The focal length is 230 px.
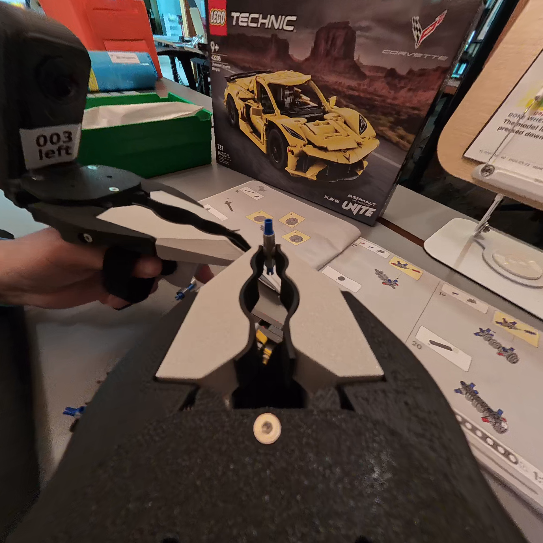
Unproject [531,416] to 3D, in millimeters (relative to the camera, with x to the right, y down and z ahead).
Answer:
(239, 133, 209)

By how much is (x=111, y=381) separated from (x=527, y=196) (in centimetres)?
38.5

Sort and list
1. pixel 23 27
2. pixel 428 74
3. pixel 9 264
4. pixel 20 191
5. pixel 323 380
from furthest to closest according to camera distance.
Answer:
pixel 428 74 → pixel 9 264 → pixel 20 191 → pixel 23 27 → pixel 323 380

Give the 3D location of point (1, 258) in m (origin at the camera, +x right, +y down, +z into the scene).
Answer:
(-0.204, -0.010, 0.172)

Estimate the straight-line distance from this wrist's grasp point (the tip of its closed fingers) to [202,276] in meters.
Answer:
0.081

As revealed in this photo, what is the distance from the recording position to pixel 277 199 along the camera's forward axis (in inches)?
17.33

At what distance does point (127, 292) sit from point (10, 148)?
10.7 cm

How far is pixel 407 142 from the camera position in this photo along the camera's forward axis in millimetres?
310

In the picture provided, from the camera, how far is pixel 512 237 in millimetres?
410

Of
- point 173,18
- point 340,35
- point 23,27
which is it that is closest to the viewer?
point 23,27

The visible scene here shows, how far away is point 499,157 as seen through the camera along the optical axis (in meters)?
0.261

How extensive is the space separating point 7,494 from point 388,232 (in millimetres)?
494

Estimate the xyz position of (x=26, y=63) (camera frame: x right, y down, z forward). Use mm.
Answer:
(-123, -105, 115)

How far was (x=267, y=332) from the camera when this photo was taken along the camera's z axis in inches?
9.59

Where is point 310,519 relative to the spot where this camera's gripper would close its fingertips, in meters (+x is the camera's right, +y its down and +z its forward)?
(0.007, 0.057, -0.114)

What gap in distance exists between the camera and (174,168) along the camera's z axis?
49.1cm

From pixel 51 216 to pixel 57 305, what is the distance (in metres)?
0.108

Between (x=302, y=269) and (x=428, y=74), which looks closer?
(x=302, y=269)

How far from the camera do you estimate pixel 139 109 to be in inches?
15.63

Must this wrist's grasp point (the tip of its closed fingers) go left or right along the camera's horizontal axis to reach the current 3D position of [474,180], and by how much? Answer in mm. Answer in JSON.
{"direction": "right", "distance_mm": 253}

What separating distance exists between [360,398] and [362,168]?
0.379 meters

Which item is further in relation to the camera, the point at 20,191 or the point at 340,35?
the point at 340,35

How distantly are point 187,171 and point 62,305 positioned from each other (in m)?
0.397

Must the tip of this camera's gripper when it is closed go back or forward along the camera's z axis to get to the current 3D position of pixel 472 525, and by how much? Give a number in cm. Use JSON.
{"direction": "back", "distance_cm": 11.5}

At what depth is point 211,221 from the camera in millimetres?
172

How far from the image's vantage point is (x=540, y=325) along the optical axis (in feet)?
0.932

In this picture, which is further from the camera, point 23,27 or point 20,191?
point 20,191
